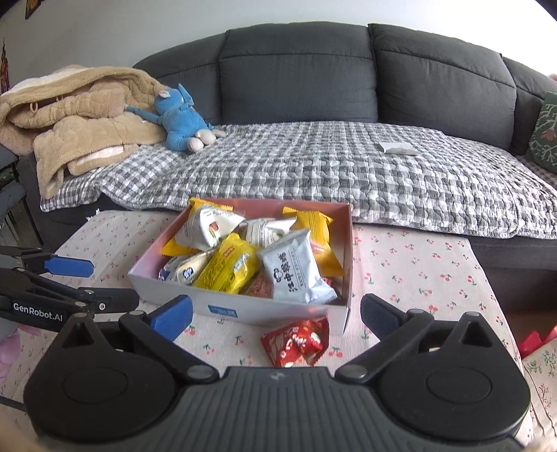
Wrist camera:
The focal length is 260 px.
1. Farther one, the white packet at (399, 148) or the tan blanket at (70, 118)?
tan blanket
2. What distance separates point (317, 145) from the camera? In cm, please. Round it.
55
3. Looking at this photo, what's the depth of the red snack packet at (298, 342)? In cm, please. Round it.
21
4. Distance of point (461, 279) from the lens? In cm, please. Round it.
28
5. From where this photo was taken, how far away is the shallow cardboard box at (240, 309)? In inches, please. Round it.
10
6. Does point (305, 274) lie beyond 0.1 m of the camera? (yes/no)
Yes
